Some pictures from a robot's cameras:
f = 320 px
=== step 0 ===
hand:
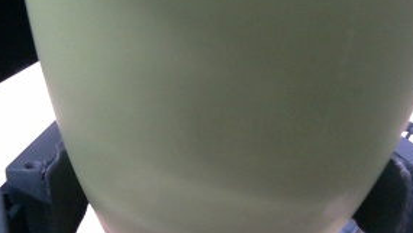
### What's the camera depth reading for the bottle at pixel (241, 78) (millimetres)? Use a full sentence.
The z-distance from the camera to the bottle at pixel (241, 78) is 43mm.

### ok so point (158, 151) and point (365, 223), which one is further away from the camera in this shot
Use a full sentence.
Measured from the camera, the farther of point (158, 151) and point (365, 223) is point (365, 223).

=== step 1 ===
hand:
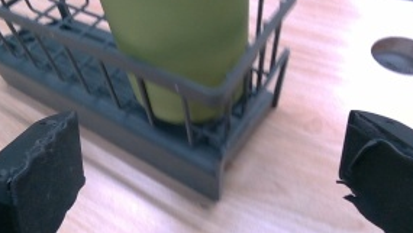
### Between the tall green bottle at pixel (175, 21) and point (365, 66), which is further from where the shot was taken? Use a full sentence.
Measured from the camera, the farther of point (365, 66) and the tall green bottle at pixel (175, 21) is point (365, 66).

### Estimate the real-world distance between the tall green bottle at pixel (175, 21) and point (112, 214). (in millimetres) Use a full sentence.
The straight-line distance between the tall green bottle at pixel (175, 21) and point (112, 214) is 138mm.

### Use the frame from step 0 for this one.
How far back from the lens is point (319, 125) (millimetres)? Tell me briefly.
Point (319, 125) sits 48mm from the camera.

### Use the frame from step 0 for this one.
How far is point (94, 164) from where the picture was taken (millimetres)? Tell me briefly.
The image puts point (94, 164) at a depth of 60mm.

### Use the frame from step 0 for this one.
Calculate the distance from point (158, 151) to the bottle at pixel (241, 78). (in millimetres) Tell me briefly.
Straight-line distance, point (158, 151) to the bottle at pixel (241, 78): 19mm.

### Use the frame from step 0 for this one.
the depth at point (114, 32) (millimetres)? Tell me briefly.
Measured from the camera, point (114, 32) is 42mm away.

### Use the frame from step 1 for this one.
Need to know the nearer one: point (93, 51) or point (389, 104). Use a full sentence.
From the camera's viewpoint, the closer of point (93, 51) and point (389, 104) is point (93, 51).

